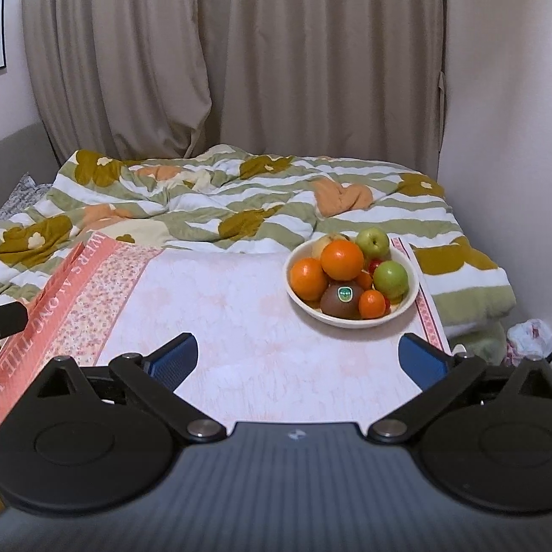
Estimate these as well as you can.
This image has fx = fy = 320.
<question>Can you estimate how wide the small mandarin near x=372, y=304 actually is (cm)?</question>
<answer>roughly 3.7 cm</answer>
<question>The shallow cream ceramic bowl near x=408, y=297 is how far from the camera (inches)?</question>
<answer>roughly 16.7 in</answer>
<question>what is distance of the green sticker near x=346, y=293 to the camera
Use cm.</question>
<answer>roughly 40.5 cm</answer>
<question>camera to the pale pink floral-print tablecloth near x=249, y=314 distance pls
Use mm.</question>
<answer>roughly 440 mm</answer>
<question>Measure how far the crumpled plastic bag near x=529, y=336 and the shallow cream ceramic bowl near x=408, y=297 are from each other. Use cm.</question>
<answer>roughly 56.7 cm</answer>
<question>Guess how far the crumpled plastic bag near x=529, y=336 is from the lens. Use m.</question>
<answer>roughly 0.676 m</answer>
